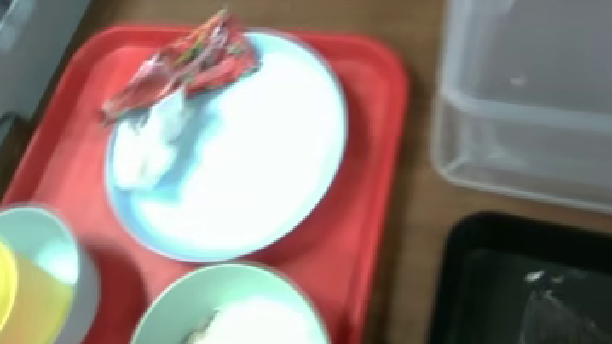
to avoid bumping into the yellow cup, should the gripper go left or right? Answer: right
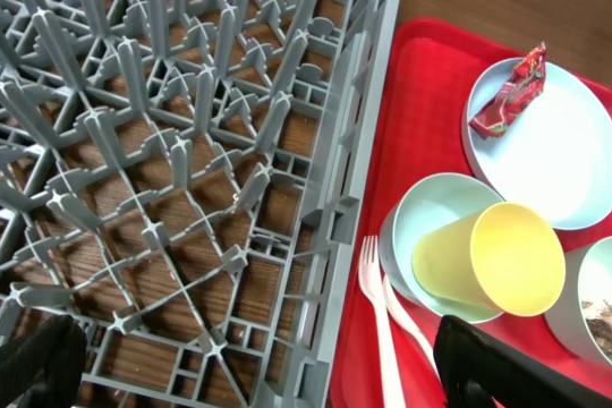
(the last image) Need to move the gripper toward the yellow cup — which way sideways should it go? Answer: right
